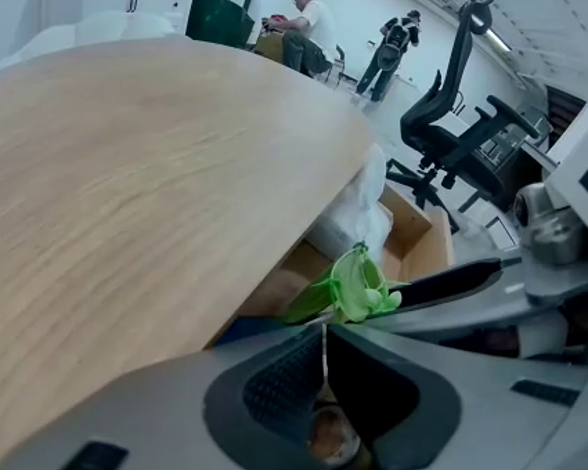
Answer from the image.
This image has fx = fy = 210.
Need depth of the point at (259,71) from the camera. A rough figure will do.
11 inches
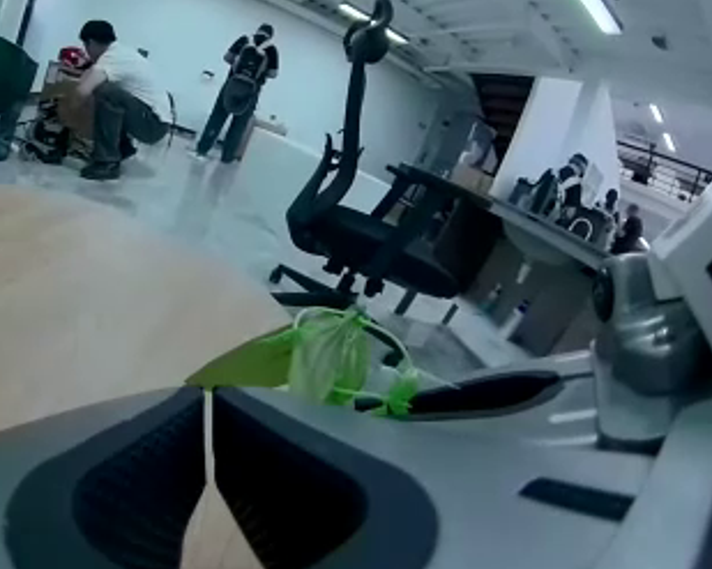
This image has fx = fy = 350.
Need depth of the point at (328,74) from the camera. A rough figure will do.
177 inches
